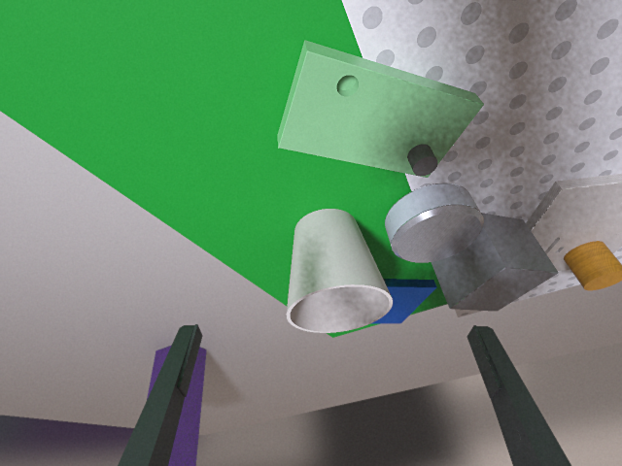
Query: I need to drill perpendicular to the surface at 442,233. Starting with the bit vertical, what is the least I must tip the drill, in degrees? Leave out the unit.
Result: 0
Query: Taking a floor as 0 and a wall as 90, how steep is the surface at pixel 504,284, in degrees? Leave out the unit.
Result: 0
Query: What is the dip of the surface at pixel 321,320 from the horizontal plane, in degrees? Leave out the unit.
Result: 81
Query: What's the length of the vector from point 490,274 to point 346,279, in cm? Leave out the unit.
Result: 15.3
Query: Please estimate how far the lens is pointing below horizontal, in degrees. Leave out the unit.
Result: 38
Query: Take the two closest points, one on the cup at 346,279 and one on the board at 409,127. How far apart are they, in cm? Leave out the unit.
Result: 6.4
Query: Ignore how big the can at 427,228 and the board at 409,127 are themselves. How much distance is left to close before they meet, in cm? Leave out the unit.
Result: 2.1
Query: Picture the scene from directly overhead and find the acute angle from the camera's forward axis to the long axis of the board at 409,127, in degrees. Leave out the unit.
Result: 67
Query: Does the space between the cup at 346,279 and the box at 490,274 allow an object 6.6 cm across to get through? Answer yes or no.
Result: yes
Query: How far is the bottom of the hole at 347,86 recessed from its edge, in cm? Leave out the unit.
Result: 0.8
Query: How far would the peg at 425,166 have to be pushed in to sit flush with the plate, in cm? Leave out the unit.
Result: 1.5
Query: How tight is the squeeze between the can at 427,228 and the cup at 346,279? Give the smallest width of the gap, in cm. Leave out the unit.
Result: 2.3
